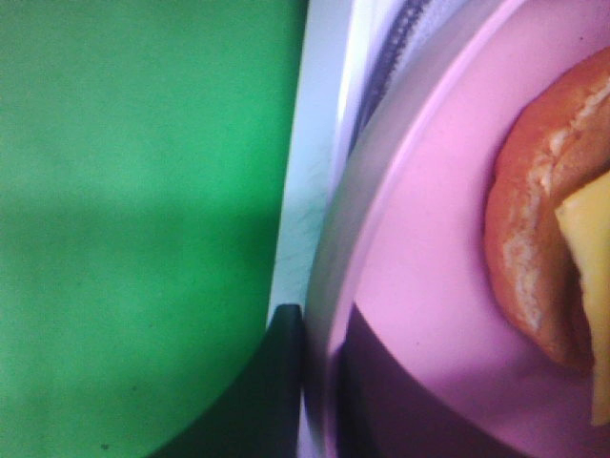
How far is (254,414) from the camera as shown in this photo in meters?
0.069

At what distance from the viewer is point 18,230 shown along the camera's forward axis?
154 millimetres

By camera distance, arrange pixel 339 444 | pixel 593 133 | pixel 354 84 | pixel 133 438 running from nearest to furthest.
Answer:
pixel 339 444 → pixel 593 133 → pixel 354 84 → pixel 133 438

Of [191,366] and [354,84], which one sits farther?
[191,366]

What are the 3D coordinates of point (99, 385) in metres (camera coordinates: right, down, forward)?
(-0.074, 0.063, 0.173)

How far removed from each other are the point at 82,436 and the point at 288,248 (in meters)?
0.099

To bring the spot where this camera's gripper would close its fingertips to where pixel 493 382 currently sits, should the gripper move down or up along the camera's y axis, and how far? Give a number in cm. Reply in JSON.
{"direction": "down", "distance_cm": 2.1}

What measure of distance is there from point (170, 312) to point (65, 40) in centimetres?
10.2

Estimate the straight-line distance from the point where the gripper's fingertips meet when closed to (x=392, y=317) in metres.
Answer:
0.025

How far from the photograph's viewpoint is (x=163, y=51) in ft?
0.562

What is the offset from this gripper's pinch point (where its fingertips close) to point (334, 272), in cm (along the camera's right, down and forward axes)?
(0.5, -1.9, -2.6)

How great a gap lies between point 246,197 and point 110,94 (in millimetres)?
63

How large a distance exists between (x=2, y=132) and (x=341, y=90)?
0.107m

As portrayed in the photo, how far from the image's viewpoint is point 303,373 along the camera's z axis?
0.331 feet

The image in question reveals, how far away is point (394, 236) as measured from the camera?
123mm

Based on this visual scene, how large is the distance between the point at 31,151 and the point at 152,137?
38mm

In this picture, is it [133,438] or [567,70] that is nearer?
[567,70]

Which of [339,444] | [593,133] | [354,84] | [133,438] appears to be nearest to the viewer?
[339,444]

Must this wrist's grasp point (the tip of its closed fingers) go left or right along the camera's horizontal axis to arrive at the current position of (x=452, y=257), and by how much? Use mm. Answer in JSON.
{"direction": "right", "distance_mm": 41}

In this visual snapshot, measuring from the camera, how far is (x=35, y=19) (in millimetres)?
151

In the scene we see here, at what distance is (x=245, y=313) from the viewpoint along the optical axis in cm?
20.2

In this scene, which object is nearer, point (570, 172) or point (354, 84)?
point (570, 172)

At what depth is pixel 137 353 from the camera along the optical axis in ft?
0.587

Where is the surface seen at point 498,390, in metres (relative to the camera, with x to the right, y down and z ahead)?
(0.060, 0.056, 0.150)

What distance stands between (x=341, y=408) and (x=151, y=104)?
0.127m

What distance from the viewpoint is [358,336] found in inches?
3.70

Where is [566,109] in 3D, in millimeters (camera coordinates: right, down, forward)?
(67, -26, 124)
